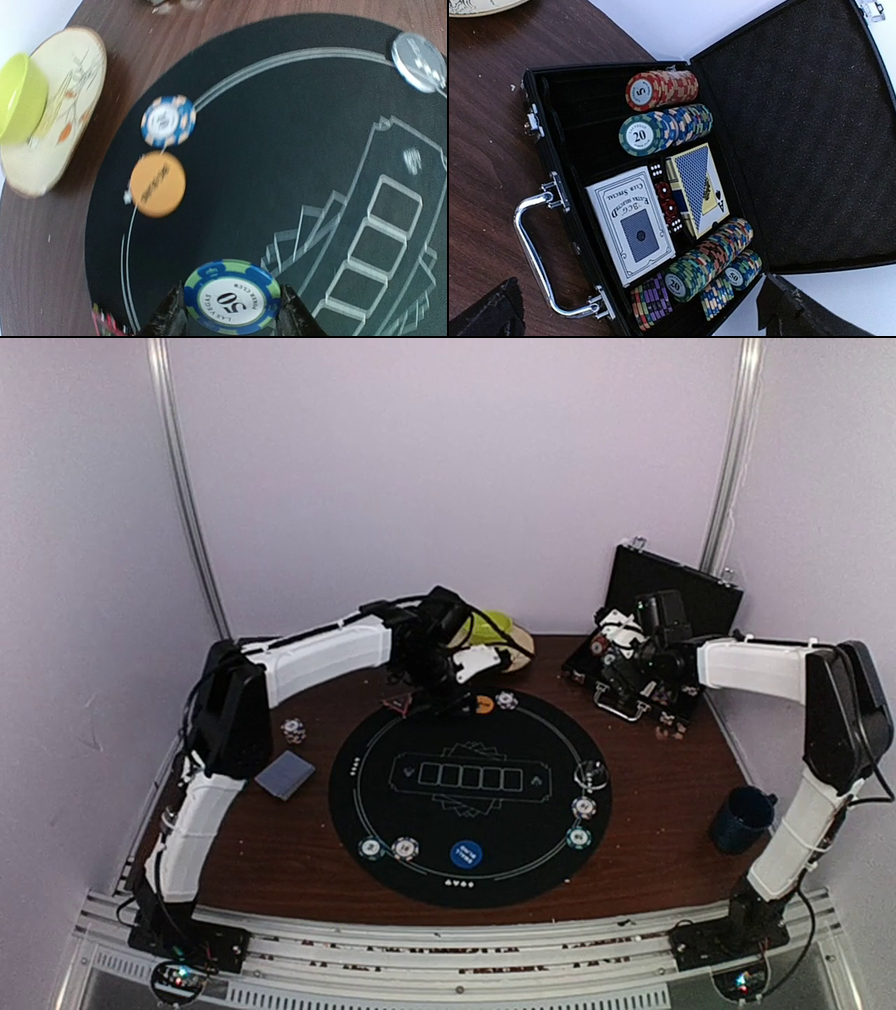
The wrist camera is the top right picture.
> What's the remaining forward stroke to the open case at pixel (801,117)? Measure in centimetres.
That'd be 19.1 cm.
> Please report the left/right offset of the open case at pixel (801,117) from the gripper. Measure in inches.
6.6 in to the right or so.
